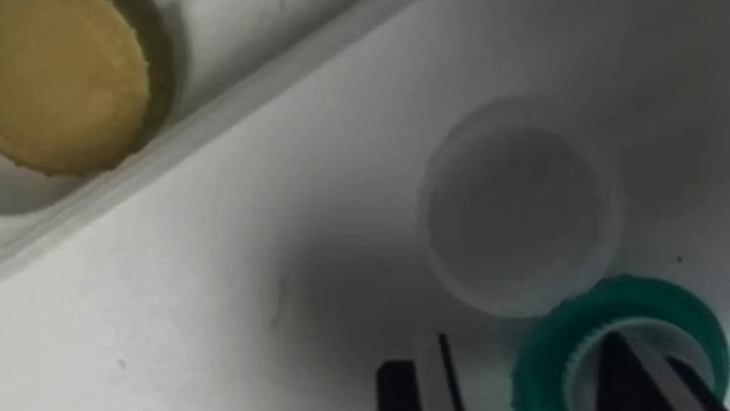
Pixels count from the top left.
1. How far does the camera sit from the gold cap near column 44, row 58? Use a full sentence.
The gold cap near column 44, row 58 has a depth from the camera of 15.0 cm.
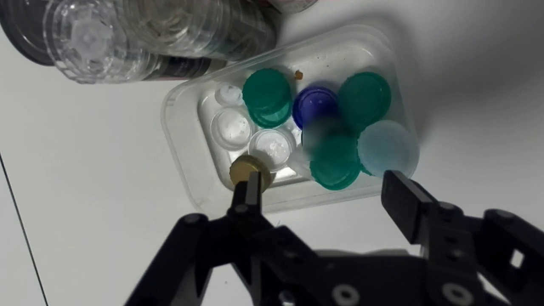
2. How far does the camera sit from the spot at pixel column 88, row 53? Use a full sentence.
The spot at pixel column 88, row 53 has a depth from the camera of 14.9 cm.
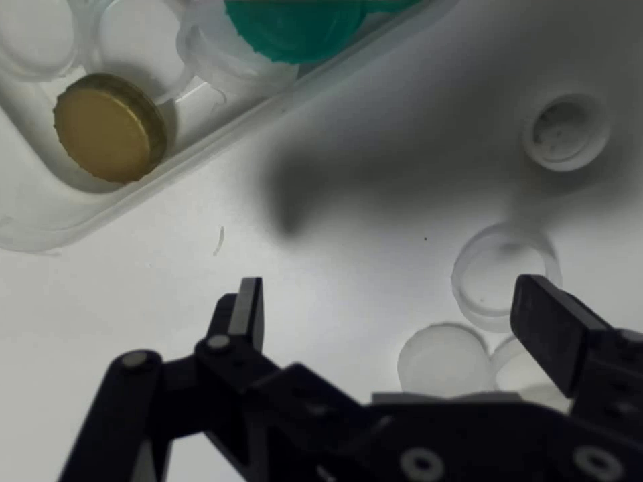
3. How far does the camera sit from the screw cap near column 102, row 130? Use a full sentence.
The screw cap near column 102, row 130 has a depth from the camera of 15.8 cm.
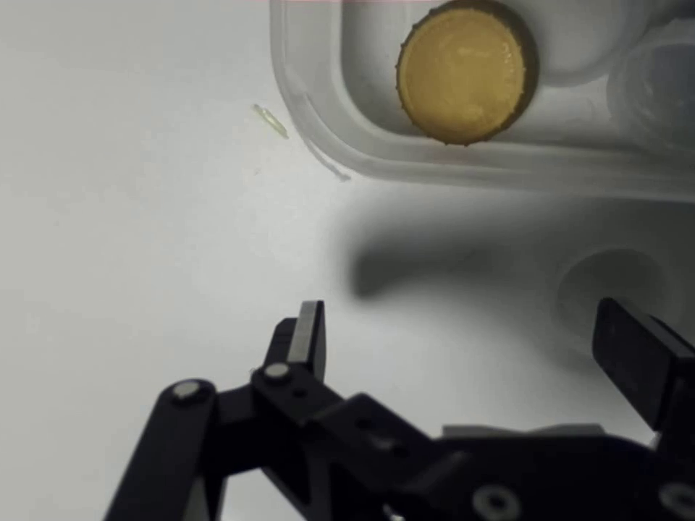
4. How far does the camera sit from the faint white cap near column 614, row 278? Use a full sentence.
The faint white cap near column 614, row 278 has a depth from the camera of 16.3 cm.
